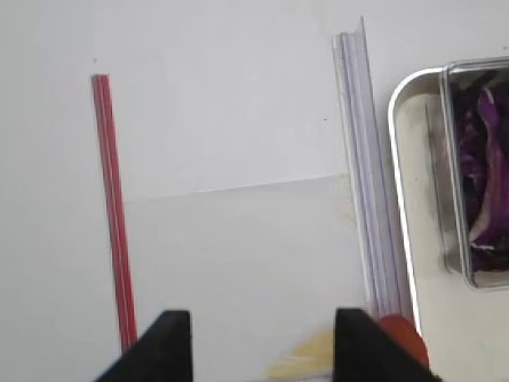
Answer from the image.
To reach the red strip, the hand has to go left.
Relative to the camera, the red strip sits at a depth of 371mm.
